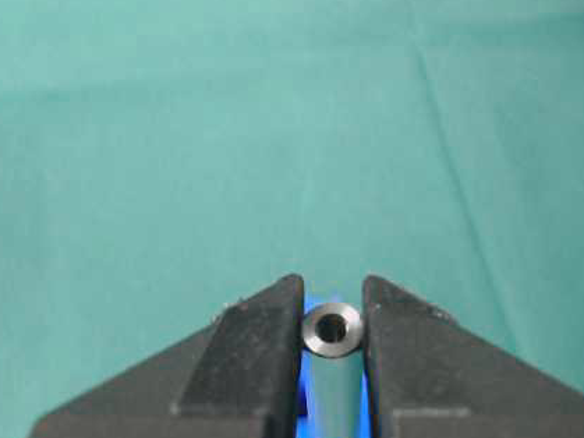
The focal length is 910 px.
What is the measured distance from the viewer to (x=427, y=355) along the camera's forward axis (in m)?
0.112

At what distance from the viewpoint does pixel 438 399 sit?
99mm

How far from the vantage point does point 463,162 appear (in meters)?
0.339

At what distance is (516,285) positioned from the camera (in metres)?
0.305

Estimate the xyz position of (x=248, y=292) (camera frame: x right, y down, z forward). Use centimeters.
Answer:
(-1.5, 2.5, 30.7)

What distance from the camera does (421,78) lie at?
1.199 ft

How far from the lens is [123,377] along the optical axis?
10.6 centimetres

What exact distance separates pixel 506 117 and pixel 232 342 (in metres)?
0.257

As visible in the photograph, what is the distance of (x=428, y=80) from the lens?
0.365 m

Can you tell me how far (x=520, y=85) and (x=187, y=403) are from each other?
29.2 cm

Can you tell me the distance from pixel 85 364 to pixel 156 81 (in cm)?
12.7

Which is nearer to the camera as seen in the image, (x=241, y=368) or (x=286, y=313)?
(x=241, y=368)

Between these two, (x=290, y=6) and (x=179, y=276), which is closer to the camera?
(x=179, y=276)

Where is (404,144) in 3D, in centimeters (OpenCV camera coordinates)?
(4.3, -2.8, 34.5)

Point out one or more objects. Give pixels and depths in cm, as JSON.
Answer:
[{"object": "shaft", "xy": [333, 389], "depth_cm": 15.3}]

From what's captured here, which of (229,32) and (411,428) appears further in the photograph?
(229,32)

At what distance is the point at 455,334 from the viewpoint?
0.120m

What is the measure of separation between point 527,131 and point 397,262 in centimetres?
8.0
